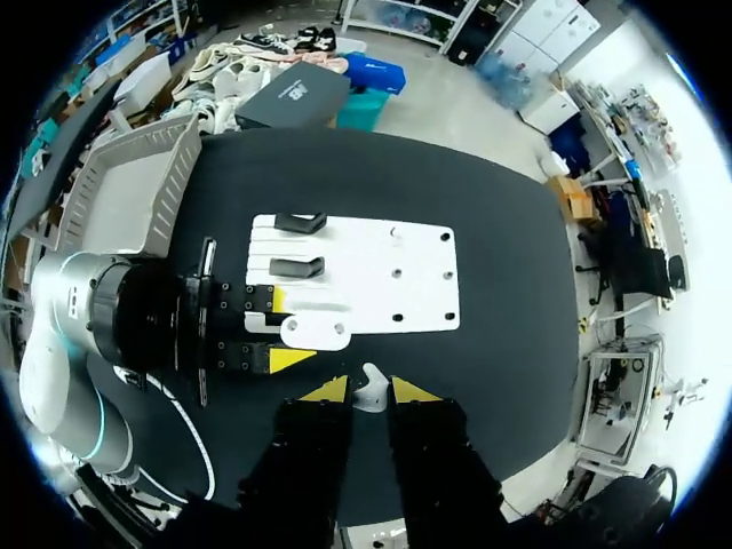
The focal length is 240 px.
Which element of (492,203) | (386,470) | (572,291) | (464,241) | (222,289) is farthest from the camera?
(572,291)

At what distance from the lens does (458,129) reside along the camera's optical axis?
57.73 inches

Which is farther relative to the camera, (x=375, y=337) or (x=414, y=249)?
(x=414, y=249)

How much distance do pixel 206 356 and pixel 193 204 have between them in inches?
11.01

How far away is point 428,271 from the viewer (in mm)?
341

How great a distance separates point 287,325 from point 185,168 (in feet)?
1.13

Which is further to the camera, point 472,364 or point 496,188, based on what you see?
point 496,188

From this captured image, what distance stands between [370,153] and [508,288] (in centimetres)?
33.5

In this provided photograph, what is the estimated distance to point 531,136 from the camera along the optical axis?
5.620 feet

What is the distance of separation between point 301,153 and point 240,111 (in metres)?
0.36

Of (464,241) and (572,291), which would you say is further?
(572,291)

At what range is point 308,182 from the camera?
0.33 meters

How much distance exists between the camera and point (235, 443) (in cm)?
25.4

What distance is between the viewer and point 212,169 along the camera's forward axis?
30.2 centimetres

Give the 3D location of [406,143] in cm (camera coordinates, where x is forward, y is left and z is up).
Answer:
(38.3, -6.5, 26.4)

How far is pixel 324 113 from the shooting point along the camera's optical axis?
56.7 cm

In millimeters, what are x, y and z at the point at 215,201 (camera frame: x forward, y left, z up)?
(298, 238, 131)

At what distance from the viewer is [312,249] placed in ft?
1.02

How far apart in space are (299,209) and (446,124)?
5.666ft

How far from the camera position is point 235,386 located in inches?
10.62

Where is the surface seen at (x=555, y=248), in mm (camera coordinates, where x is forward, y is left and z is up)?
(433, -425, 89)

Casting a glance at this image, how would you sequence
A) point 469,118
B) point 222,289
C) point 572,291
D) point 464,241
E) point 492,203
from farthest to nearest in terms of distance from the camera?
point 469,118 → point 572,291 → point 492,203 → point 464,241 → point 222,289

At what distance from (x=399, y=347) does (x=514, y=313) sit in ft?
0.74
